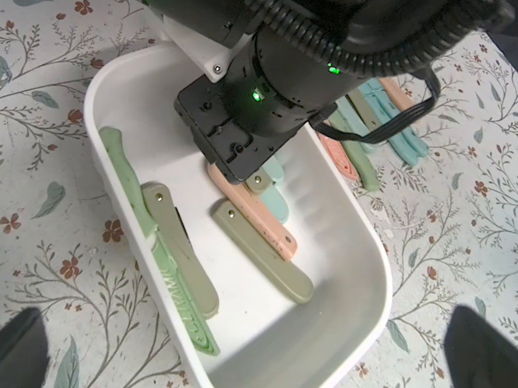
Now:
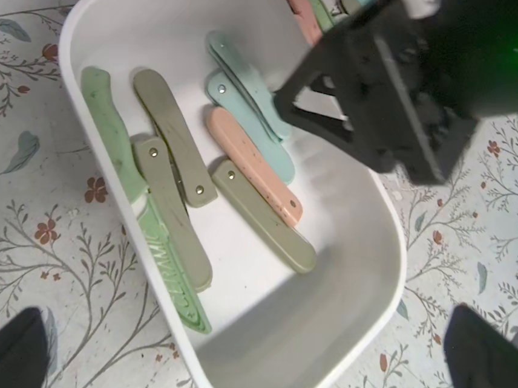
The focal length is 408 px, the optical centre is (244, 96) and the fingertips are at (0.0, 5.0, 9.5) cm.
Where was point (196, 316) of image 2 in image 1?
[205, 341]
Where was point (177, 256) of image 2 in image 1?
[186, 286]
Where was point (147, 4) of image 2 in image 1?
[154, 72]
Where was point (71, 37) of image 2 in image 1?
[92, 100]
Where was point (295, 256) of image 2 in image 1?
[294, 288]
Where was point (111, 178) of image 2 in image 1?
[128, 215]
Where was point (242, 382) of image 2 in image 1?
out of view
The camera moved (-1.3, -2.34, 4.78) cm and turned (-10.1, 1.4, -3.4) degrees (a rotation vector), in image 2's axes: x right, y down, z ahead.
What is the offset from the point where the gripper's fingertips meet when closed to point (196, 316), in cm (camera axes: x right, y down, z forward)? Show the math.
Same point in image 1: (205, 341)
Lens distortion: small
Without the rotation = (205, 341) rotated by (10.1, -1.4, 3.4) degrees = (187, 250)
Parallax in y = 250 - 316 = -66 px
Pixels from centre = 250 - 96 = 154 px
Depth = (focal length × move down - pixels from centre × move ahead) / parallax = (408 × (-2.34) - 154 × 4.78) / (-66) = (-954.72 - 736.12) / (-66) = -1690.84 / (-66) = 25.6 cm
Right of the camera ≈ -3.0 cm
Down from the camera ≈ 13.0 cm
From the fingertips = (right, down, depth) - fingertips = (-3.0, 13.0, 25.6) - (0.0, 5.0, 9.5) = (-3.0, 8.0, 16.1) cm
Would the fingertips close on that exact spot? no
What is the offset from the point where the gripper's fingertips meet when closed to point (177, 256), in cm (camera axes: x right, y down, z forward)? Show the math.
Same point in image 1: (186, 286)
Lens distortion: small
Without the rotation = (186, 286) rotated by (10.1, -1.4, 3.4) degrees = (171, 201)
Parallax in y = 201 - 256 = -55 px
Pixels from centre = 201 - 96 = 105 px
Depth = (focal length × move down - pixels from centre × move ahead) / parallax = (408 × (-2.34) - 105 × 4.78) / (-55) = (-954.72 - 501.9) / (-55) = -1456.62 / (-55) = 26.5 cm
Right of the camera ≈ -4.3 cm
Down from the camera ≈ 9.8 cm
From the fingertips = (right, down, depth) - fingertips = (-4.3, 9.8, 26.5) - (0.0, 5.0, 9.5) = (-4.3, 4.8, 17.0) cm
Would the fingertips close on that exact spot? no
